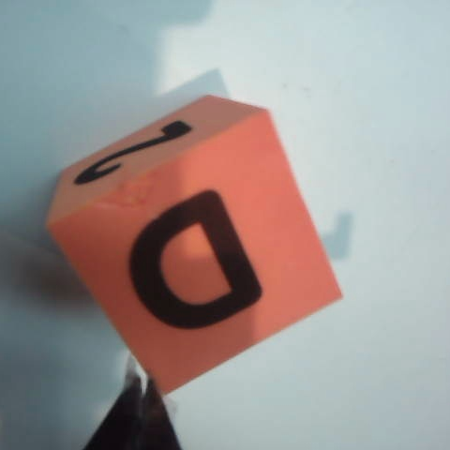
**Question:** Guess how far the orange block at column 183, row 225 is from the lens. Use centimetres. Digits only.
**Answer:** 9.0

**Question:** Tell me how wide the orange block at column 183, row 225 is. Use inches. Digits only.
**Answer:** 1.9

